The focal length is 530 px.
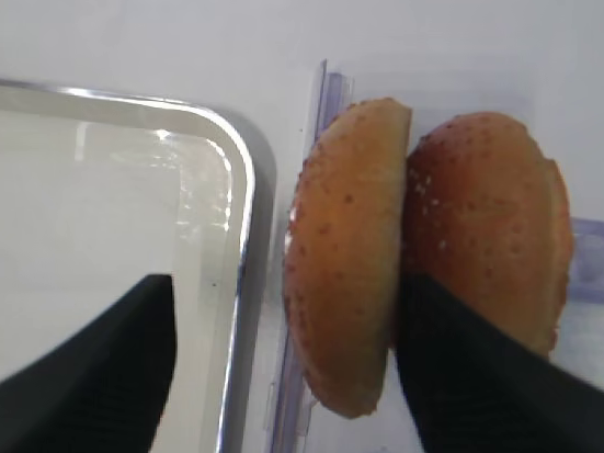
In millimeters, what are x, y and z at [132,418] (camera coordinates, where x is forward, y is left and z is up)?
(94, 29, -33)

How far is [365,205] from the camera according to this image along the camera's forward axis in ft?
0.396

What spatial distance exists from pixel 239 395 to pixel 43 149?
0.431 ft

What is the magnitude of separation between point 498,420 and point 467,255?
0.218ft

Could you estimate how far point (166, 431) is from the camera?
9.07 inches

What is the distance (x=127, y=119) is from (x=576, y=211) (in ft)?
0.616

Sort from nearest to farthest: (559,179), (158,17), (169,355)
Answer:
(169,355) < (559,179) < (158,17)

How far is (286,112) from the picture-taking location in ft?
0.721

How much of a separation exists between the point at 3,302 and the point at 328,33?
174 mm

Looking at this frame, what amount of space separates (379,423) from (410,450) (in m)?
0.017

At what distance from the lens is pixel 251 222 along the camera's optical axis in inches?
8.56

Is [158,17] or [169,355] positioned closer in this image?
[169,355]

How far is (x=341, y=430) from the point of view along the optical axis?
0.767ft

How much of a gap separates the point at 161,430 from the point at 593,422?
19.9 cm

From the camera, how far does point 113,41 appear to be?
21.5 centimetres

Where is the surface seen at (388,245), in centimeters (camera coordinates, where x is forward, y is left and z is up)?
(12.1, -1.9, -0.4)

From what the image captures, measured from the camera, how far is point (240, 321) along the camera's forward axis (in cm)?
22.4

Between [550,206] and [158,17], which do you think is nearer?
[550,206]

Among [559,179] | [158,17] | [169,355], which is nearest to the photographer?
[169,355]

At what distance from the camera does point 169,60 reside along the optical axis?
0.710 feet

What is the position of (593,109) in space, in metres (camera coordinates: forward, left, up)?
(0.222, -0.119, 0.048)

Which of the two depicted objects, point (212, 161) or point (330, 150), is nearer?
point (330, 150)

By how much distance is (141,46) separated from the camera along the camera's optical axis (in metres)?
0.215
